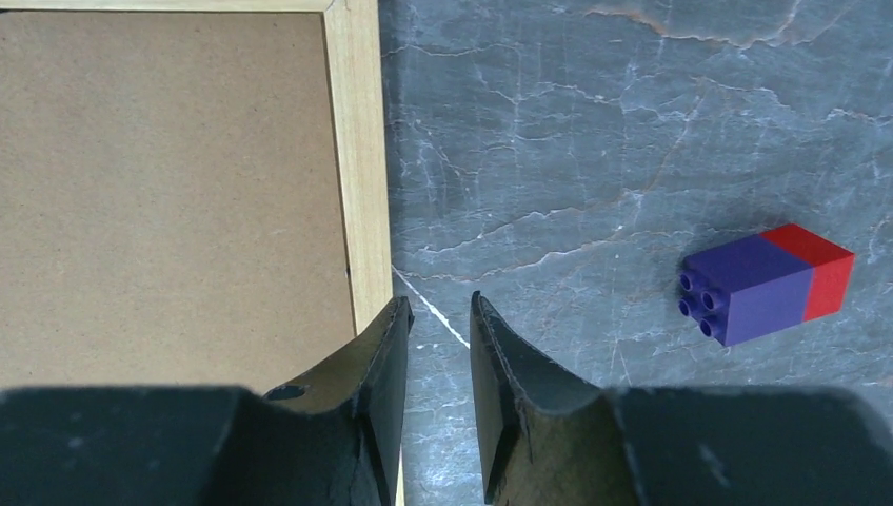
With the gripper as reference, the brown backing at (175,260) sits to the left.
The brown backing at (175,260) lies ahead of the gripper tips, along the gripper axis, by 0.02 meters.
